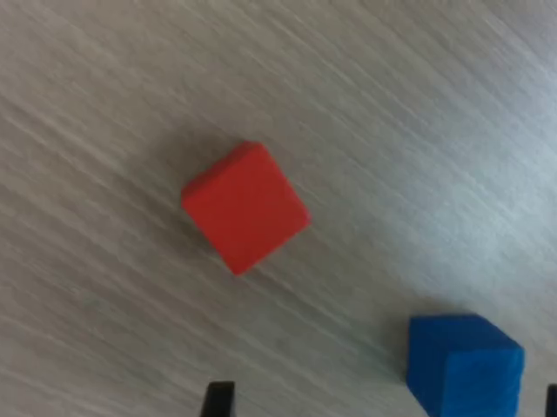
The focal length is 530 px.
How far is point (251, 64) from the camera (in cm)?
15.3
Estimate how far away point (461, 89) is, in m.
0.166
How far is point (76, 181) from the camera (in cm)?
15.1
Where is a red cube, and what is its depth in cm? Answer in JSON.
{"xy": [244, 204], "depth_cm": 13.4}
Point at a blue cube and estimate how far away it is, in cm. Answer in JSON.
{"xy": [465, 364], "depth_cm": 15.6}
